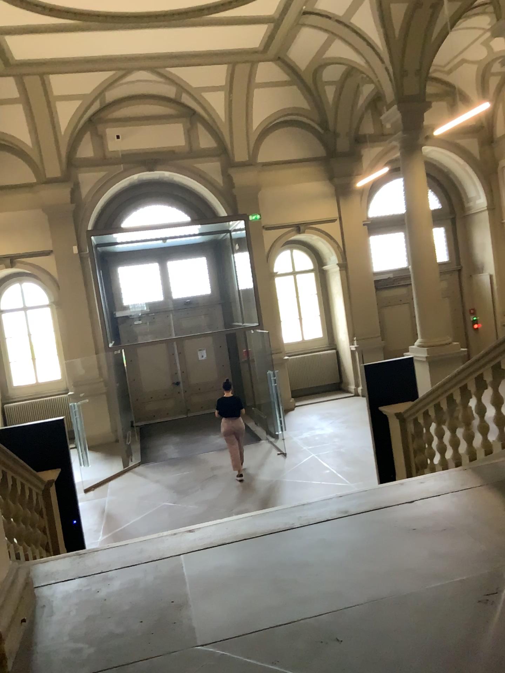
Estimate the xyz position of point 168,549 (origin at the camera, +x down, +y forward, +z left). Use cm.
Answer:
(138, 359, 55)

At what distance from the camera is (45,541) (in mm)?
4266

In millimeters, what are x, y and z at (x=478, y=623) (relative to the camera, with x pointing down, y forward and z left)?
(1249, 2426, -974)

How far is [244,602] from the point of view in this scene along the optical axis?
284cm

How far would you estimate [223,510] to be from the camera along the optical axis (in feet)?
15.5

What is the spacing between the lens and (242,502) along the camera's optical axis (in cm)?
478

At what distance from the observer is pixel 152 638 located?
8.71 feet

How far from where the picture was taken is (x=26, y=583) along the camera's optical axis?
120 inches

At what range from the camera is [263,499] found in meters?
4.74

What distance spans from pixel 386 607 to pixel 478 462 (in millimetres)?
2026

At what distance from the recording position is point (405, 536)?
3332 millimetres

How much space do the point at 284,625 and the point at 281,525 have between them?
3.70ft

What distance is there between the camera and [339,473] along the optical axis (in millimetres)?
4965

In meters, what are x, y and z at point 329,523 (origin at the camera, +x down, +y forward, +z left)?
(1.24, 3.69, -0.49)
